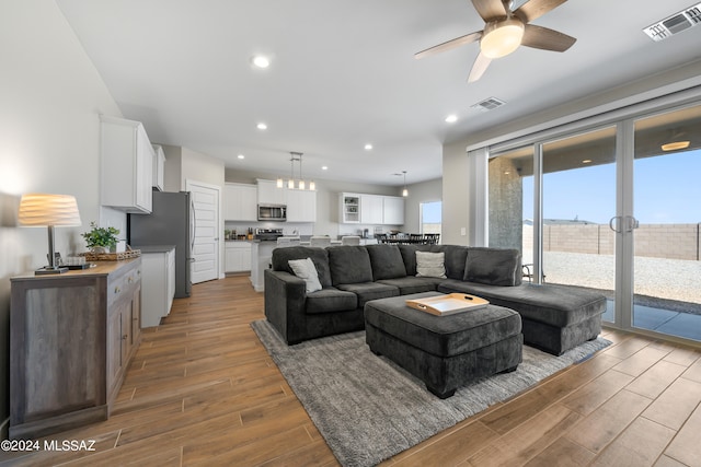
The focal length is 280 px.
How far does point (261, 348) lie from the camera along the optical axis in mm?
2635

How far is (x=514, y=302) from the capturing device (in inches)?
106

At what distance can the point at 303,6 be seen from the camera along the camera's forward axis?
2.00 meters

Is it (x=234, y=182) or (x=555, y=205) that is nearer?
(x=555, y=205)

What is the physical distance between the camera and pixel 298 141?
5020mm

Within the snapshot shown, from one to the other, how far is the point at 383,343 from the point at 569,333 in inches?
65.8

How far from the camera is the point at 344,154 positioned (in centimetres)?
586

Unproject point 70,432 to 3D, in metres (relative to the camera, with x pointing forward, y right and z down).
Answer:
(1.53, -1.54, 1.10)

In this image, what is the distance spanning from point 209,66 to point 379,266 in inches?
116

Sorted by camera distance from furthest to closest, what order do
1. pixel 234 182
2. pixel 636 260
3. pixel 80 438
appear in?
pixel 234 182
pixel 636 260
pixel 80 438

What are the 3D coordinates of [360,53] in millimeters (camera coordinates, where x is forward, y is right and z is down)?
(2521, 95, -1646)

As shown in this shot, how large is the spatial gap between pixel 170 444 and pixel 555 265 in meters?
4.52

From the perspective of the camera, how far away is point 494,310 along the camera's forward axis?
7.19 ft

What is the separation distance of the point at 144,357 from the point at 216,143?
156 inches

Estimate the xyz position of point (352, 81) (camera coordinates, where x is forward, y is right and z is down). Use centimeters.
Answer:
(301, 2, -165)

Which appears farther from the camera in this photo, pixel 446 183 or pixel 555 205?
pixel 446 183

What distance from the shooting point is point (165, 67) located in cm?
276

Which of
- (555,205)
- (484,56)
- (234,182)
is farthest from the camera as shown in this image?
(234,182)

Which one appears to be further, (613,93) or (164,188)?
(164,188)

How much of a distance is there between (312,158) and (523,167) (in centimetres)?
399

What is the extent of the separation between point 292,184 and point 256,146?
0.99 meters

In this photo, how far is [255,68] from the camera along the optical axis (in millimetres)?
2762

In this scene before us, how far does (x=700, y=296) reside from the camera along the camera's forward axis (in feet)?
9.07
